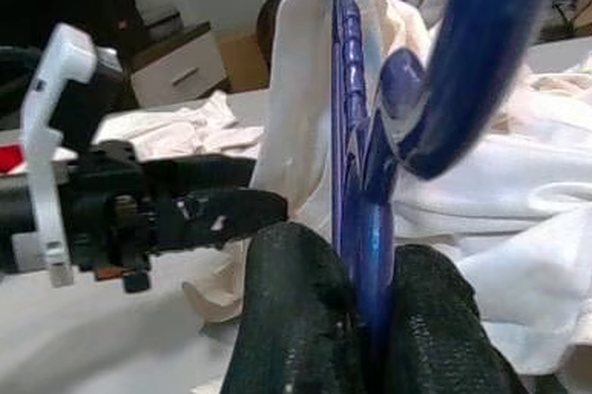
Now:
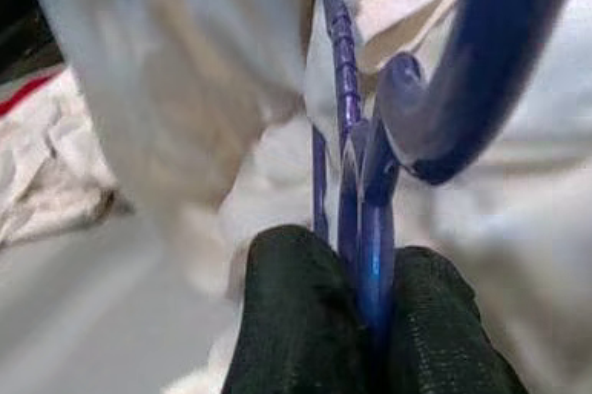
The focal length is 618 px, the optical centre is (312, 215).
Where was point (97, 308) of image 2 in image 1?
[123, 324]
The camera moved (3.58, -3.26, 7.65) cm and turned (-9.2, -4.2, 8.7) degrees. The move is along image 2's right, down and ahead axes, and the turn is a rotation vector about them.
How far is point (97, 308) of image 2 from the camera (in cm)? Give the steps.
In image 1: (123, 324)
Lens distortion: small
With the camera's turn undone = (123, 324) rotated by (9.2, 4.2, -8.7) degrees = (185, 246)
Parallax in x = 185 − 97 = 88 px
Pixels from centre = 185 − 312 = -127 px
Depth = (focal length × move right − pixels from centre × move ahead) / parallax = (618 × 3.58 − (-127) × 7.65) / 88 = (2212.44 − (-971.55)) / 88 = 3183.99 / 88 = 36.2 cm
